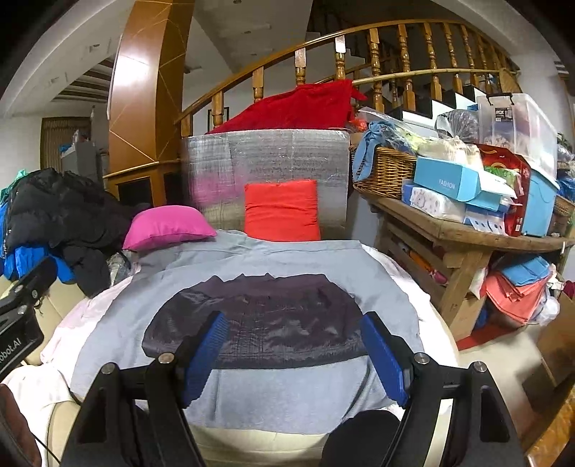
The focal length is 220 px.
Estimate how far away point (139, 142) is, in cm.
90.3
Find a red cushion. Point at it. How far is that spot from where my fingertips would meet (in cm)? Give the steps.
Where the fingertips would meet: at (293, 313), depth ≈ 12.9 cm
Red cushion: at (280, 211), depth ≈ 116.5 cm
Ahead = object depth - fingertip depth = 116.5 - 12.9 = 103.6 cm
Right of the fingertips ≈ -6.1 cm
Down from the fingertips ≈ -25.4 cm
Straight-line distance = √(ahead² + right² + down²) = √(103.6² + (-6.1)² + (-25.4)²) = 106.8 cm
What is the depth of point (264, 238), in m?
1.104
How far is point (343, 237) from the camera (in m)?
1.399
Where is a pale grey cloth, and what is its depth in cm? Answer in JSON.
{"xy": [312, 399], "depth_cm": 35.5}
